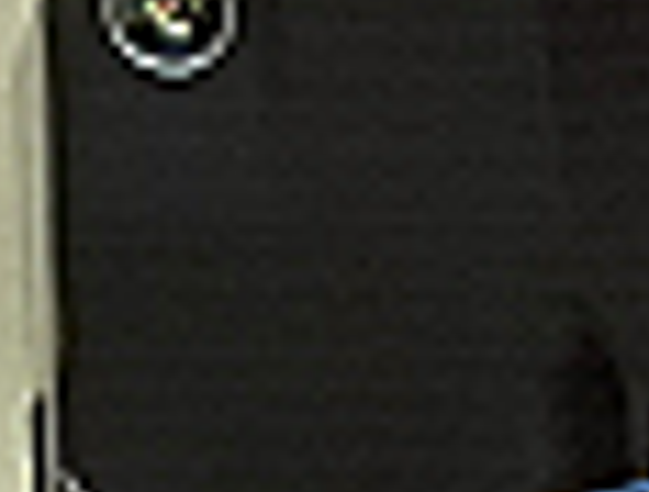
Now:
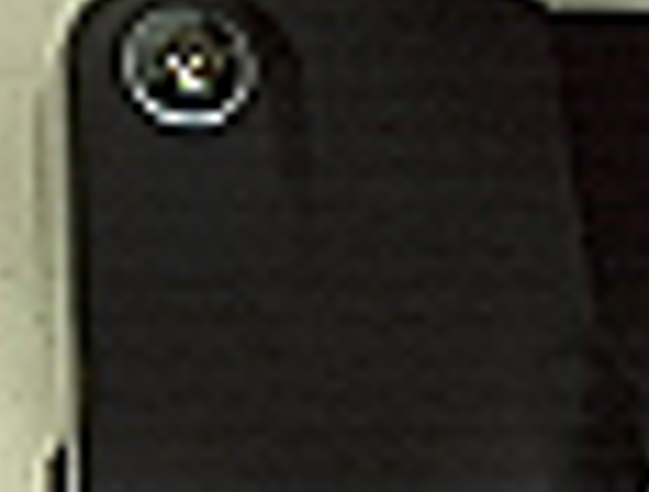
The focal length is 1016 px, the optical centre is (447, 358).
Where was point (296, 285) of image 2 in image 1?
[279, 238]
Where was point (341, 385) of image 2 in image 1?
[324, 340]
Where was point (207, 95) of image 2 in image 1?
[186, 39]
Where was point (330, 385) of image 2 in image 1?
[312, 340]
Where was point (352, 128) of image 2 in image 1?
[337, 79]
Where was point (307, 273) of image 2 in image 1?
[290, 227]
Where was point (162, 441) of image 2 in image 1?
[142, 394]
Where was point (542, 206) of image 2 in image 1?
[529, 162]
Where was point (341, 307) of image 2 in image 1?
[324, 261]
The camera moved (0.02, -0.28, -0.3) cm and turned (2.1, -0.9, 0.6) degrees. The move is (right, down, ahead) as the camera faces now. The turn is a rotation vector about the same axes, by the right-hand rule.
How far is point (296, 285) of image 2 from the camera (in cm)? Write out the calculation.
Match in image 1: (279, 238)
Lens distortion: small
With the camera's turn undone = (279, 238) rotated by (-2.1, 0.9, -0.6) degrees = (295, 278)
Disparity in y = 278 - 285 = -7 px, too small to triangulate
Depth by eye ~ 42.7 cm
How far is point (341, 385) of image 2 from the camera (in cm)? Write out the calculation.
Match in image 1: (324, 340)
Lens distortion: small
With the camera's turn undone = (324, 340) rotated by (-2.1, 0.9, -0.6) degrees = (340, 378)
Disparity in y = 378 - 385 = -7 px, too small to triangulate
Depth by eye ~ 42.0 cm
